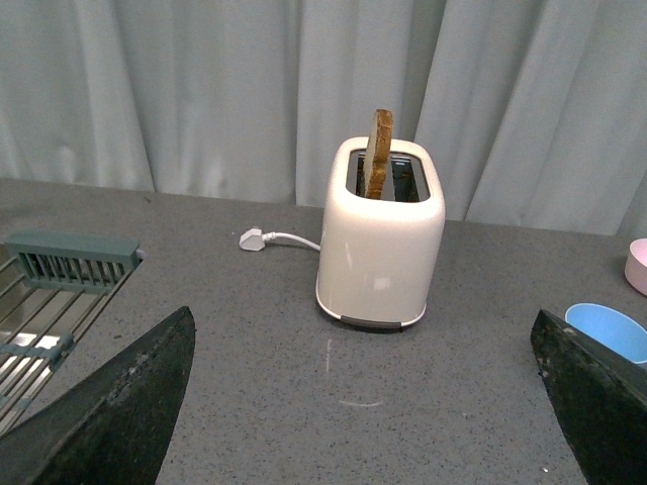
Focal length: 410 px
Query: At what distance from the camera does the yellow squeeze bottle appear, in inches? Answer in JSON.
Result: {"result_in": null}
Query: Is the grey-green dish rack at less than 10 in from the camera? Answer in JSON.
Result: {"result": false}
